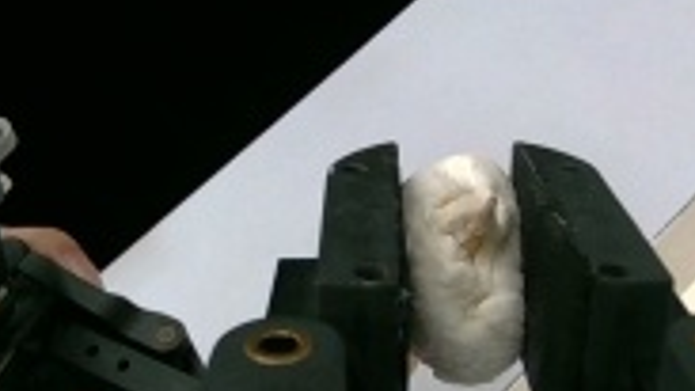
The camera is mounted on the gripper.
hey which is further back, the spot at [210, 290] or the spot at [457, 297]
spot at [210, 290]
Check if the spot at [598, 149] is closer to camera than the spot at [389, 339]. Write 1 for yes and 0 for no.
0
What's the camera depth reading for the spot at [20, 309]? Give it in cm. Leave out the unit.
22.0
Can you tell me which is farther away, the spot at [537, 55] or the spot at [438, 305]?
spot at [537, 55]
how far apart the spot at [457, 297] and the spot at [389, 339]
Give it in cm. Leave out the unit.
1.6
